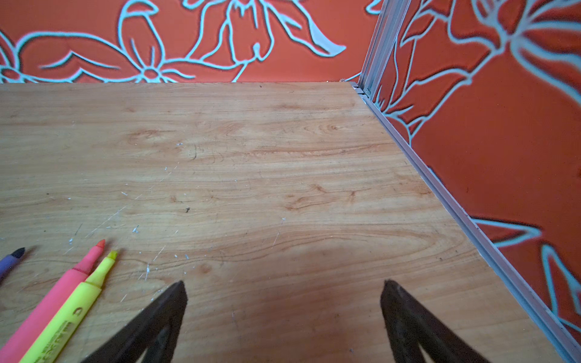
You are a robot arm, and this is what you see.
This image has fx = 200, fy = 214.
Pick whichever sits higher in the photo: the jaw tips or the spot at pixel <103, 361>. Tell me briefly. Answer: In the photo, the jaw tips appear higher than the spot at pixel <103, 361>.
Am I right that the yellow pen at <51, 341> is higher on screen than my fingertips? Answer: No.
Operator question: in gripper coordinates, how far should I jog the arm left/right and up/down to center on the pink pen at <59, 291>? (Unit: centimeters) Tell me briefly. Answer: Move 15.9 cm left and 4.8 cm down.
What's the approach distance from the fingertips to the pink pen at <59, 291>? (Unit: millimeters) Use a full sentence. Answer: The fingertips would draw even with the pink pen at <59, 291> after a forward move of 35 mm.
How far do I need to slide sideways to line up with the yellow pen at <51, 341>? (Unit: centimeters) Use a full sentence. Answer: Centering the tool tip on the yellow pen at <51, 341> calls for a sideways translation of 14.6 cm left.
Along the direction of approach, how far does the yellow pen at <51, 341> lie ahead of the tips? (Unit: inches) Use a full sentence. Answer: The forward offset of the yellow pen at <51, 341> from the gripper's fingertips along the gripper's pointing direction is 0.4 in.
